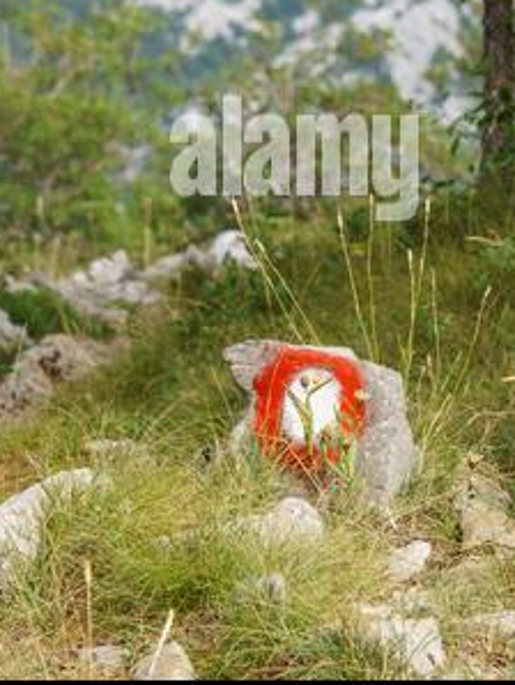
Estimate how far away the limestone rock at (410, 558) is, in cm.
455.5
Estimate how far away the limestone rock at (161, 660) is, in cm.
378.5
